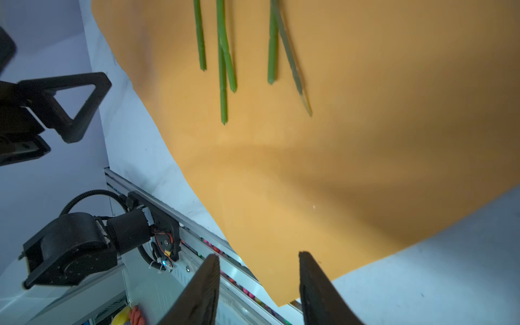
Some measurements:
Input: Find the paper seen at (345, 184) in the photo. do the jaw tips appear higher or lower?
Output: Lower
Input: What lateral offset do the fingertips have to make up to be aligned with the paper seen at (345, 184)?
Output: Right: 6.1 centimeters
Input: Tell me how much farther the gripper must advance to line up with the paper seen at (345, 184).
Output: 4.0 centimeters
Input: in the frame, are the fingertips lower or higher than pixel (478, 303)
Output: Higher
